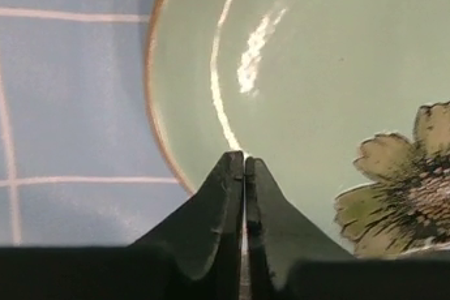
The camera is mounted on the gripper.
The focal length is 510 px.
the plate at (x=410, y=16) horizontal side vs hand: Right
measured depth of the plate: 20.6 cm
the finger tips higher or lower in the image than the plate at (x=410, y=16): Lower
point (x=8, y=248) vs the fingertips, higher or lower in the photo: Lower
